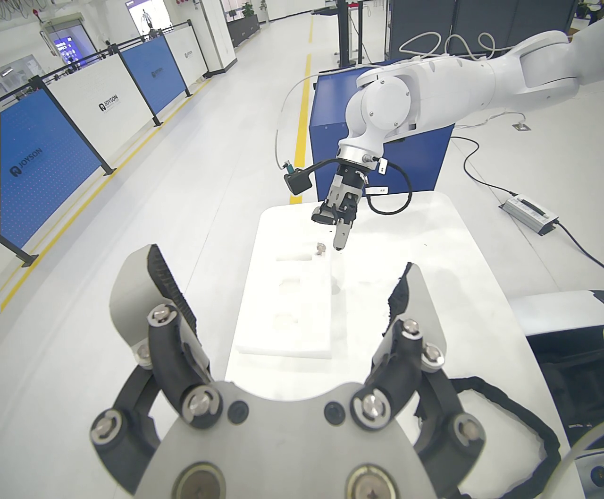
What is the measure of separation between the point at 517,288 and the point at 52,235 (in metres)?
3.79

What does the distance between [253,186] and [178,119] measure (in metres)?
2.85

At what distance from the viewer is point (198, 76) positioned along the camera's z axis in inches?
191.72

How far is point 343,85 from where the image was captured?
2.875 ft

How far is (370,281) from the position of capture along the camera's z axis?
0.55m

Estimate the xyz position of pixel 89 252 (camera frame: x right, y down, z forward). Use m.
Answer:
(-1.716, -0.013, 1.869)

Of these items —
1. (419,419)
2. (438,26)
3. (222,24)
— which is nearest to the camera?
(419,419)

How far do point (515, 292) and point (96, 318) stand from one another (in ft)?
7.84

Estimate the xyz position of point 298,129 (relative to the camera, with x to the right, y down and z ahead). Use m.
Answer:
(0.106, -1.402, 2.524)

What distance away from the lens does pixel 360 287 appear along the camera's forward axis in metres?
0.54

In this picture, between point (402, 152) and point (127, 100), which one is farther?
point (127, 100)

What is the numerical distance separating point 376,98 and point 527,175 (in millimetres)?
1961

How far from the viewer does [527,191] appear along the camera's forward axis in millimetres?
1386

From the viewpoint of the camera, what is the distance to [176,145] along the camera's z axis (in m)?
2.96

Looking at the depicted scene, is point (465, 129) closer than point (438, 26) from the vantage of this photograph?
Yes

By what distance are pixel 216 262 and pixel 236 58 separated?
6823 mm

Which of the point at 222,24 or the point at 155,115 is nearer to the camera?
the point at 155,115

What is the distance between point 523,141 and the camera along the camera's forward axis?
5.581 ft

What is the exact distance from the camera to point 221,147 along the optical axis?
2614 mm

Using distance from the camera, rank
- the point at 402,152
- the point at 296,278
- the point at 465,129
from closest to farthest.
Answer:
the point at 296,278 < the point at 402,152 < the point at 465,129

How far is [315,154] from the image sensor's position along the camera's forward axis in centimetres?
72.8

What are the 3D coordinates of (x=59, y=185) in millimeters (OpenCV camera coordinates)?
(-2474, -727, 2265)

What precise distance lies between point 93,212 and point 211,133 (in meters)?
1.69
